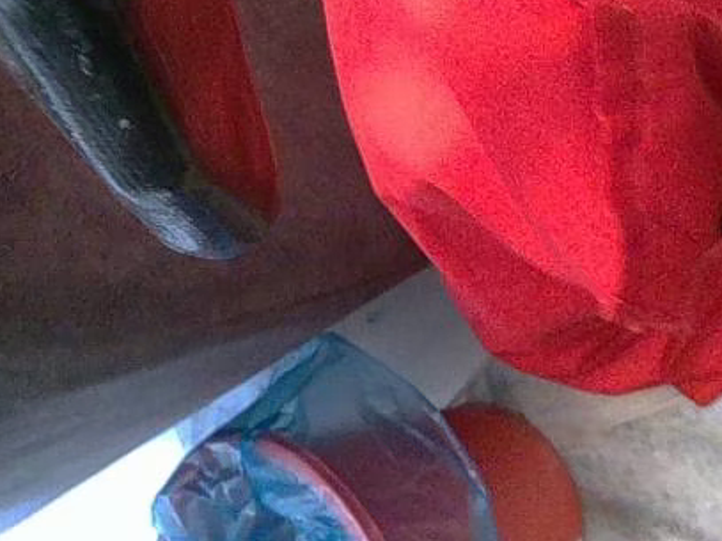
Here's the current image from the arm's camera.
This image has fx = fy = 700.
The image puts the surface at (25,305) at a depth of 269 mm.
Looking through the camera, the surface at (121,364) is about 306 mm away.
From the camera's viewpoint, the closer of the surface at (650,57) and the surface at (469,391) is the surface at (650,57).
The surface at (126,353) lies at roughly 303 mm from the camera.
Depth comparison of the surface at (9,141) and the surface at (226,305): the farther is the surface at (226,305).
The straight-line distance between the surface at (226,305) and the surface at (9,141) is 110 mm.
